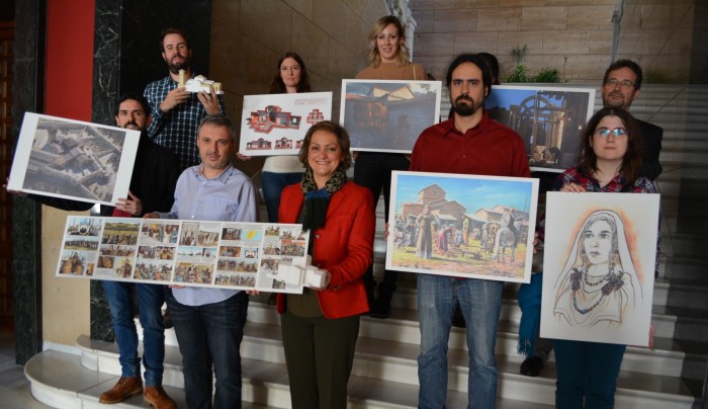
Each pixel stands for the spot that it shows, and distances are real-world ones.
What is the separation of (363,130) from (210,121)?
1.04 m

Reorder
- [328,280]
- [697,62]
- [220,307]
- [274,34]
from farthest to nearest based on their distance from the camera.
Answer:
[274,34] > [697,62] > [220,307] > [328,280]

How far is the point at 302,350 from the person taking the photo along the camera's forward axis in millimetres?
2438

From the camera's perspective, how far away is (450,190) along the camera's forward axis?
2.28 metres

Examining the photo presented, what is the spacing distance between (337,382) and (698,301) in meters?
1.92

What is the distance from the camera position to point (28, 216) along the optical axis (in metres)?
4.27

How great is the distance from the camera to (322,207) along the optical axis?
7.76ft

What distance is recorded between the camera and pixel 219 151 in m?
2.60

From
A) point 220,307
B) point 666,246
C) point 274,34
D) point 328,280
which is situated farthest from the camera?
point 274,34

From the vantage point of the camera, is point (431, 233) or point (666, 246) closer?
point (431, 233)

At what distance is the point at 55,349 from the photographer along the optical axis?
4.29m

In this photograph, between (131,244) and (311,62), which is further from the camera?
(311,62)

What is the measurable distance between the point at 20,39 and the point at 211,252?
10.1ft

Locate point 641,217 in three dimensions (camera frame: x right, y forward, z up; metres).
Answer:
(1.14, 2.07, -0.05)

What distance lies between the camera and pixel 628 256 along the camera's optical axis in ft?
6.88

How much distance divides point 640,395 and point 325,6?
6761 mm

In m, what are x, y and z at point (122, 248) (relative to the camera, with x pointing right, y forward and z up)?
(-1.16, 2.63, -0.22)

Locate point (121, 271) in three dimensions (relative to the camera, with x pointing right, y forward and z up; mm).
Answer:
(-1149, 2602, -333)

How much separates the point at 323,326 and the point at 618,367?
1267 mm

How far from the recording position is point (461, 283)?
2379 millimetres

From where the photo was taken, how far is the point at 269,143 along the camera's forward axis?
11.4 feet

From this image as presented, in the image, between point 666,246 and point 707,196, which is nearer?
point 707,196

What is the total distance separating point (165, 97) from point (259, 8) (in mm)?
3149
